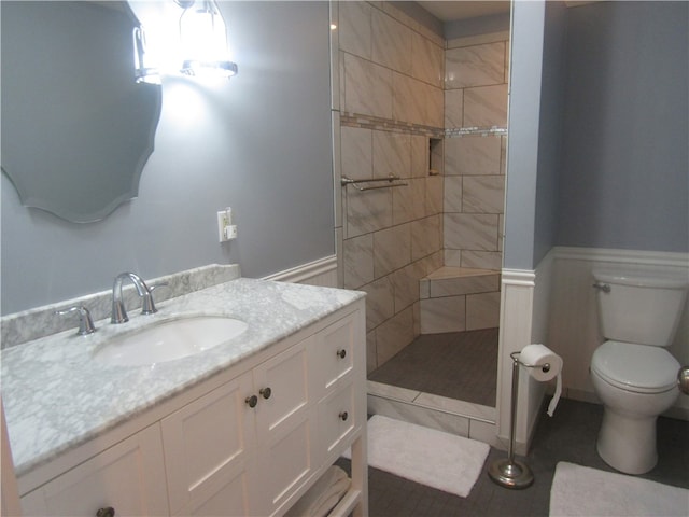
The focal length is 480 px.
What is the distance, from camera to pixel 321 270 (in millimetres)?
2389

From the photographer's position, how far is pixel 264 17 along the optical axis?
1.90 meters

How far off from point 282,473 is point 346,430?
1.10 ft

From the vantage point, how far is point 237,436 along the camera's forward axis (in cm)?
110

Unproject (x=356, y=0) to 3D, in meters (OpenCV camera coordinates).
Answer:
(0.07, -1.41, 2.63)

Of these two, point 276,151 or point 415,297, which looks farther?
point 415,297

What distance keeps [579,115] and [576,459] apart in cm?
176

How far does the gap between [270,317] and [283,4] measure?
1390 mm

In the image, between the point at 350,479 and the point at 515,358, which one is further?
the point at 515,358

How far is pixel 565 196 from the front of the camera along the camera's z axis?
106 inches

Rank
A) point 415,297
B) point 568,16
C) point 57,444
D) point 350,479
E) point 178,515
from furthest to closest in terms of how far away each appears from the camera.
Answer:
point 415,297
point 568,16
point 350,479
point 178,515
point 57,444

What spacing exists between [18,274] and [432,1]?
3176mm

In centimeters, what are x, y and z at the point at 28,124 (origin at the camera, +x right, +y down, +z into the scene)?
(-78, -33, 118)

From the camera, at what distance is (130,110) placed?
141cm

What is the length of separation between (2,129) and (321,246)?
4.79ft

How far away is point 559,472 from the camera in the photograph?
2.09 m

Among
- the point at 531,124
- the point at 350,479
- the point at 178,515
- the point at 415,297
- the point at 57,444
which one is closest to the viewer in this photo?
the point at 57,444

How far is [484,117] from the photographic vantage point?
12.4 feet

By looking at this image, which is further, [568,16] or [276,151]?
[568,16]

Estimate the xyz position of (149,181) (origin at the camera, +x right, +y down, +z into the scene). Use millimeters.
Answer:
(-607, -239, 1488)

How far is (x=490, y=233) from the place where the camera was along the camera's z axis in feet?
12.9

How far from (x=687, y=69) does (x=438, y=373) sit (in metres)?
2.08

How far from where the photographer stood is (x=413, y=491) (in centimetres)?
200
